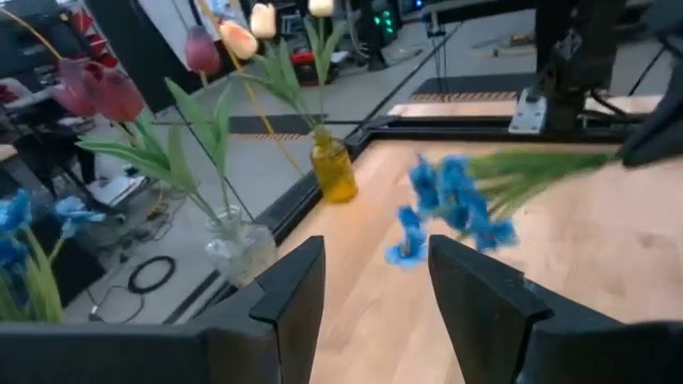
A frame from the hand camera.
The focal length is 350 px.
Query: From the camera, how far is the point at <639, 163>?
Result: Its depth is about 0.29 m.
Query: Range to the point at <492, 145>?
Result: Approximately 0.65 m.
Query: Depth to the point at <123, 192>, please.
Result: About 2.64 m from the camera.
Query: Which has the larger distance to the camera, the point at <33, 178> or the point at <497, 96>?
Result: The point at <497, 96> is farther.
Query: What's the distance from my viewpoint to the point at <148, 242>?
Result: Close to 2.28 m.
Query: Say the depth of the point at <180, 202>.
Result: About 2.64 m.
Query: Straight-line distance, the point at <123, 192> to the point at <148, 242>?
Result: I get 0.64 m.
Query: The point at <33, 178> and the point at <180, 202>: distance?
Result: 0.87 m
